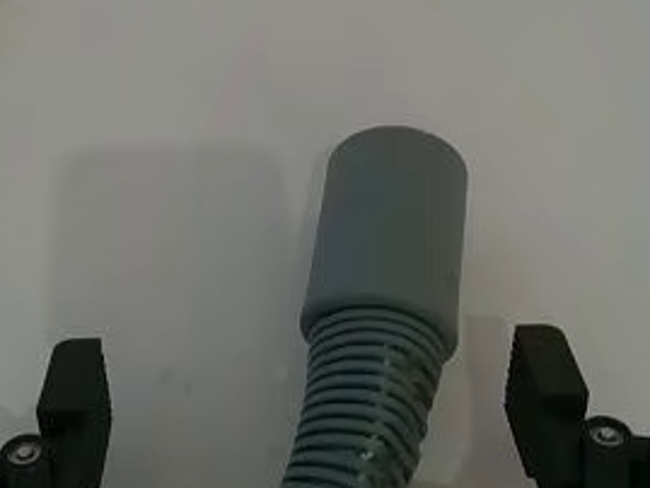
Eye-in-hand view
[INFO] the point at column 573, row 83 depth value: 22.8 centimeters.
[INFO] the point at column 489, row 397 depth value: 18.2 centimeters.
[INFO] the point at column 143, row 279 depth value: 18.8 centimeters.
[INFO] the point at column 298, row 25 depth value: 23.1 centimeters.
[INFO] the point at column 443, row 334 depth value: 16.3 centimeters.
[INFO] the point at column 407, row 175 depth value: 17.2 centimeters.
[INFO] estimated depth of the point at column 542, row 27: 23.8 centimeters.
